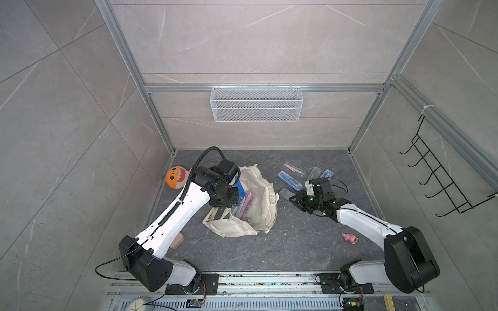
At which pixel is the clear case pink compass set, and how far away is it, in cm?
(296, 170), 111.6 cm
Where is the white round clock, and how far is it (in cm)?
(137, 303), 67.8 cm
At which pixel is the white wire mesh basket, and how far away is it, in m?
(227, 106), 1.024 m
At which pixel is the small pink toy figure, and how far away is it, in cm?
(350, 238), 84.2 cm
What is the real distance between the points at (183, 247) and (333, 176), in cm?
86.5
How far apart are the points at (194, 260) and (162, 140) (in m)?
0.735
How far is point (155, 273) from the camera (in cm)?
40.7
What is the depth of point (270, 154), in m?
1.206
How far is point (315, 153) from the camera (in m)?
1.209
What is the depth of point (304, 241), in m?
0.864
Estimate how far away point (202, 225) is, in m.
0.850
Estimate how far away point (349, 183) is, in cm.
107.4
